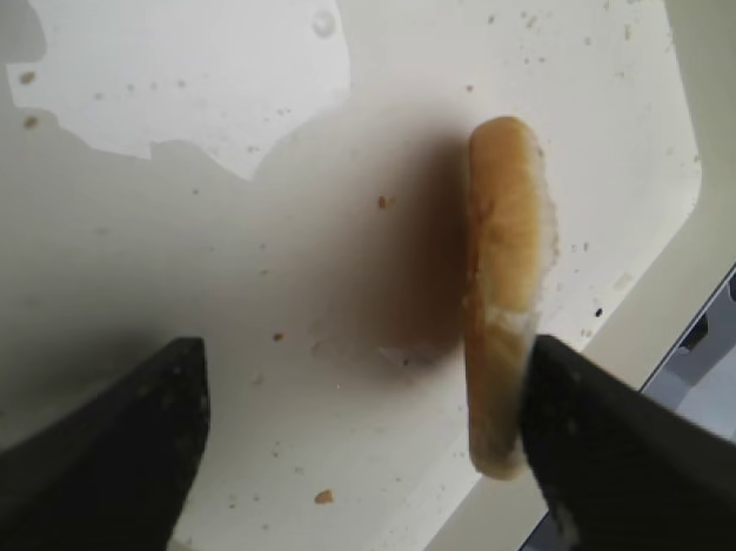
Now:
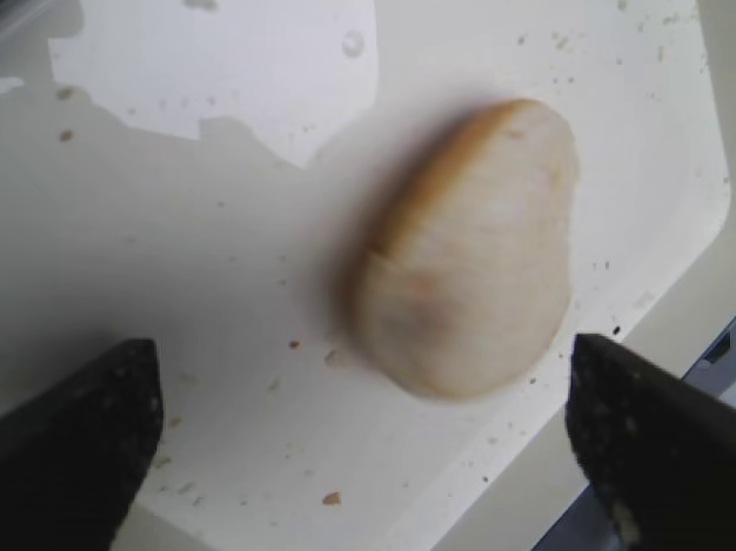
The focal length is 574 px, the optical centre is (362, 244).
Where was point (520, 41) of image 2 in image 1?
[490, 20]
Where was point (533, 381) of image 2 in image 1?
hidden
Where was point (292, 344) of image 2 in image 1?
[276, 337]
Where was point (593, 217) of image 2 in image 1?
[570, 199]
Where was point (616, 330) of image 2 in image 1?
[598, 313]
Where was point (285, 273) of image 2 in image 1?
[265, 262]
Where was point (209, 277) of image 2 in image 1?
[187, 269]
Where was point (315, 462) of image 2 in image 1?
[305, 459]
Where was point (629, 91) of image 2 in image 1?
[598, 70]
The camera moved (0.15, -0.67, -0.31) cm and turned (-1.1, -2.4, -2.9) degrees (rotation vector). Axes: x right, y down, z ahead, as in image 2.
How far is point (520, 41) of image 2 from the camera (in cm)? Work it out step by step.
Same point in image 1: (490, 20)
Lens distortion: small
Without the rotation = (490, 20) rotated by (1.1, 2.4, 2.9) degrees = (528, 12)
Shift in y = 12 - 41 = -29 px
Pixels from centre = 12 - 244 = -232 px
Depth = (focal length * move down - pixels from centre * move ahead) / shift = (574 * (-0.67) - (-232) * (-0.31)) / (-29) = (-384.58 - 71.92) / (-29) = -456.5 / (-29) = 15.7 cm
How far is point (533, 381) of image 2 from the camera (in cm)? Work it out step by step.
Same point in image 1: hidden, so can't triangulate
Depth by eye ~ 21.8 cm
